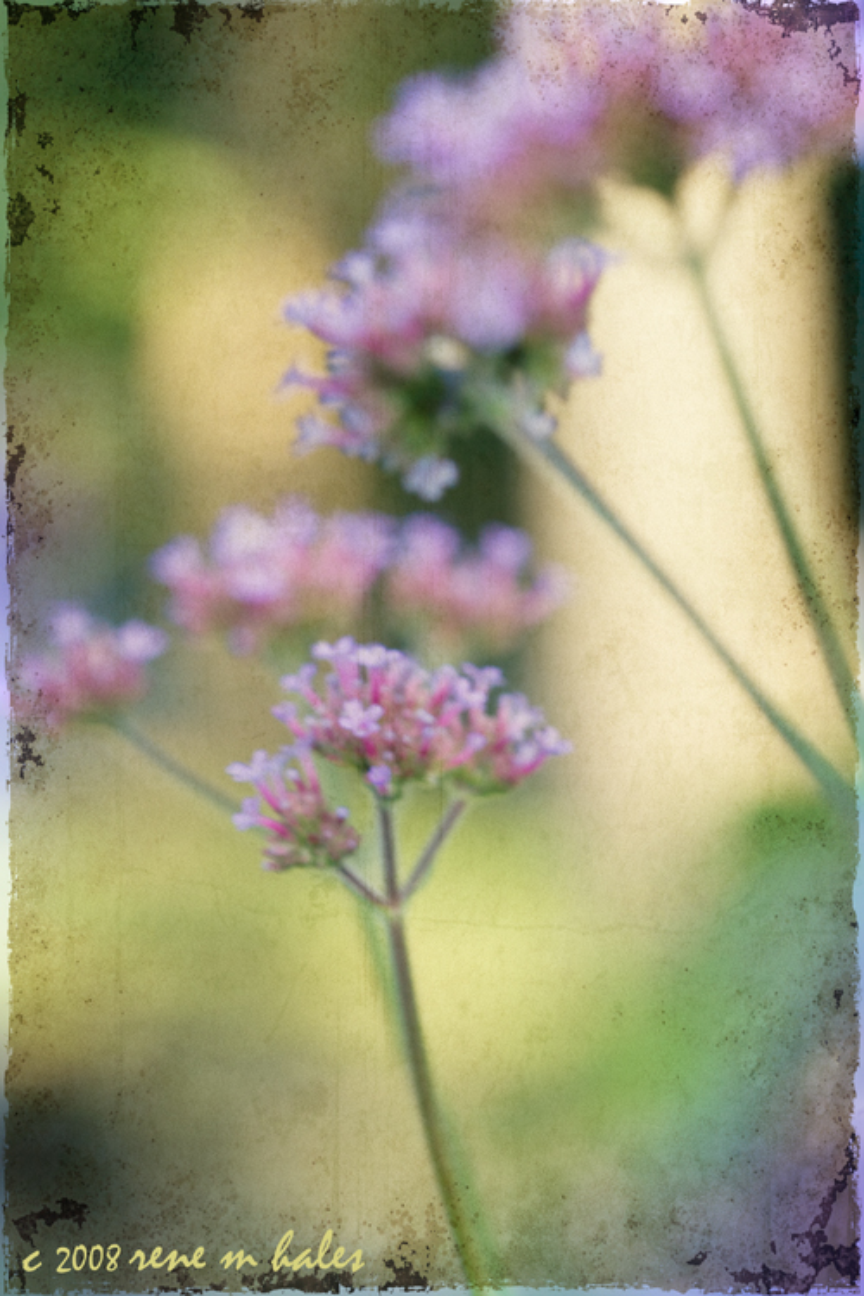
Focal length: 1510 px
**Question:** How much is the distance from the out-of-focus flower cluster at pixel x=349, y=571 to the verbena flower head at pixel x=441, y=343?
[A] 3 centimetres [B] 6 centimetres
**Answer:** A

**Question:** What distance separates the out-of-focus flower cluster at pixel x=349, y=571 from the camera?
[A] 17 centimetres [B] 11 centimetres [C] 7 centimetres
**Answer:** A

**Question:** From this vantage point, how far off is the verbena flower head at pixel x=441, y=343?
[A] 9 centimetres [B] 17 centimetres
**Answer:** B

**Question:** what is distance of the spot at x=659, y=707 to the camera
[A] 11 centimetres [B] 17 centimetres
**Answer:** B

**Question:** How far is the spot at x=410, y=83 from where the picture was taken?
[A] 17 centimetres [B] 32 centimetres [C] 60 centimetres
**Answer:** A

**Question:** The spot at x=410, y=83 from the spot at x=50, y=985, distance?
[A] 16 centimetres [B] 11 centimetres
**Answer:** B

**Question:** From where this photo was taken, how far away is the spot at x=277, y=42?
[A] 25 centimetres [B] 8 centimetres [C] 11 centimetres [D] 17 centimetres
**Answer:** D

